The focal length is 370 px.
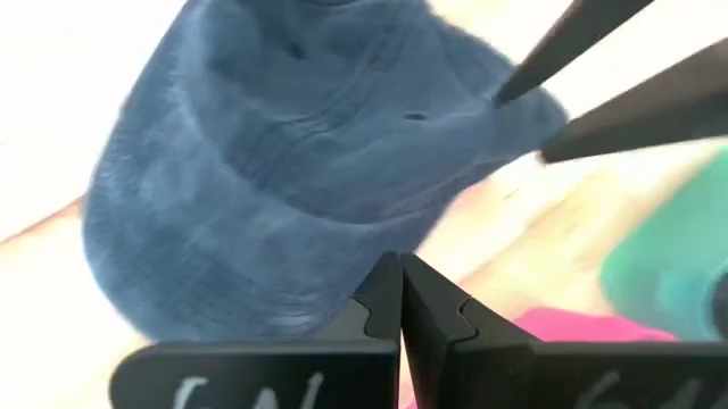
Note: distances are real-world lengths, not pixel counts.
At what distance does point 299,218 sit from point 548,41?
117mm

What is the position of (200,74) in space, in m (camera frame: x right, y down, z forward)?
(-0.072, -0.058, 0.158)

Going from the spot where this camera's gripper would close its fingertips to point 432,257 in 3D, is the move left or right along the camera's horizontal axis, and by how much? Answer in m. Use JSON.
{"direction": "right", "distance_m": 0.027}

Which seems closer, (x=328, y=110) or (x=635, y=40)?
(x=328, y=110)

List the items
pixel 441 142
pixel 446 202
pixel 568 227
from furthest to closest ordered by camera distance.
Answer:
1. pixel 568 227
2. pixel 446 202
3. pixel 441 142

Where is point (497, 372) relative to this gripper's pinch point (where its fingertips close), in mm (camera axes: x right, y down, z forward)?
(5, 0, -67)

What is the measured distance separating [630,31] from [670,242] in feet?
0.425

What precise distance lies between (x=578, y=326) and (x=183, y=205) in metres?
0.195

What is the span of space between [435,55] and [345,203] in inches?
3.30

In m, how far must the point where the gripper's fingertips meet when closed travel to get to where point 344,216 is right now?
0.068

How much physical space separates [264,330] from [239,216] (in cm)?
5.5

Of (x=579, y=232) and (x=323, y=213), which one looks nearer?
(x=323, y=213)

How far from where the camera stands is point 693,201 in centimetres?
21.5

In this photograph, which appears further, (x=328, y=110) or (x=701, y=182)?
(x=701, y=182)

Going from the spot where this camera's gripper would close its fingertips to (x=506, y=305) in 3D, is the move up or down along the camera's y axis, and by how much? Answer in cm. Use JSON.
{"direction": "down", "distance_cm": 3.8}

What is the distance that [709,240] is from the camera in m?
0.187

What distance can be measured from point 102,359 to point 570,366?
0.215 metres

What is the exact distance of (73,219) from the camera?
174 mm

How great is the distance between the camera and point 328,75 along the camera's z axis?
0.173 meters

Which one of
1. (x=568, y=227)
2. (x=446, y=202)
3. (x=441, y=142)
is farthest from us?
(x=568, y=227)

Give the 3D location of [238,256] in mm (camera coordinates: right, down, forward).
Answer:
(-58, 22, 167)

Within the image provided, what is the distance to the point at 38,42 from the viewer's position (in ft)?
0.552

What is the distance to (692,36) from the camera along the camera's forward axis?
0.233m

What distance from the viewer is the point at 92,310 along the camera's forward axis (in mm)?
177

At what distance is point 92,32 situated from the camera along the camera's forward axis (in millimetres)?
172

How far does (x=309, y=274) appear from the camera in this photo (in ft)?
0.564

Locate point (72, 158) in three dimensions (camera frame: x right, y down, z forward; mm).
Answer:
(-140, -24, 172)
